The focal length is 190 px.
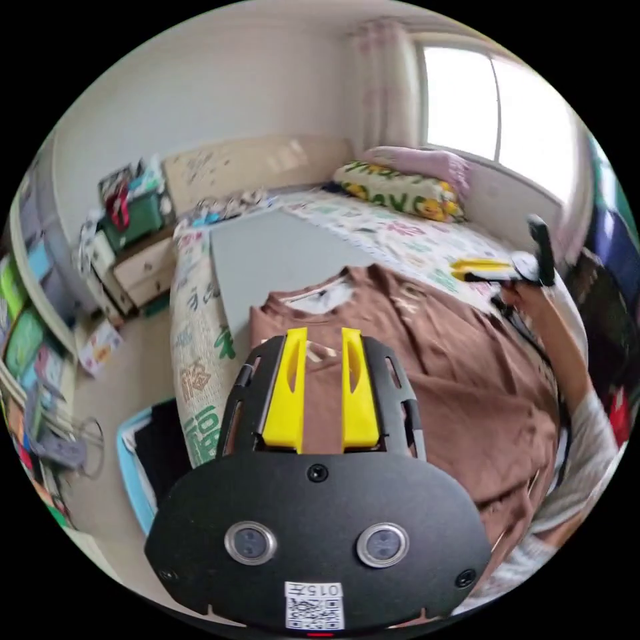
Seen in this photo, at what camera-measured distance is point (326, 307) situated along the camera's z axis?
455mm

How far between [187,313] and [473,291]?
0.973m

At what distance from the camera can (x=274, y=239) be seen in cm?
78.8

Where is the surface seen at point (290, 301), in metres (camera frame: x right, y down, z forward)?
(-0.081, -0.063, 0.476)

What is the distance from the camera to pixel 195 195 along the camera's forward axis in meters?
1.335

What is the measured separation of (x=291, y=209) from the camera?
1.215 m

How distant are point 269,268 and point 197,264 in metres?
0.402

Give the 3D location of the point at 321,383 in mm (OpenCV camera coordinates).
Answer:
(-1, 97, 312)

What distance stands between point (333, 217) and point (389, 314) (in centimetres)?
88.0

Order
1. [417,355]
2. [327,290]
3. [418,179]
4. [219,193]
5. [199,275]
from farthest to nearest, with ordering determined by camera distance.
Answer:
[219,193]
[418,179]
[199,275]
[327,290]
[417,355]

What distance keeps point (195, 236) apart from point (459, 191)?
209.1cm

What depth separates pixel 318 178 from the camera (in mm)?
1932

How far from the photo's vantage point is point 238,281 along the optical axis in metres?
0.556

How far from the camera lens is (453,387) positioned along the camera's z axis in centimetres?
28.8

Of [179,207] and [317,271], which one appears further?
[179,207]

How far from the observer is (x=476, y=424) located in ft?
0.787

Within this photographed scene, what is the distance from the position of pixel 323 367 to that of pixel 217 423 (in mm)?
219

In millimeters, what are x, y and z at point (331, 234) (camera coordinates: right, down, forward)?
(43, -423, 804)

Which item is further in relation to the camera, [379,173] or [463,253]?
[379,173]

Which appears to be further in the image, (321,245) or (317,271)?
(321,245)

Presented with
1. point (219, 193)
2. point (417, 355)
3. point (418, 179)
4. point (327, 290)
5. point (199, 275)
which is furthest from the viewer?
point (219, 193)

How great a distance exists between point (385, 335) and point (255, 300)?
342 mm

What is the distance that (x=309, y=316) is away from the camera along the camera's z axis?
0.427 metres
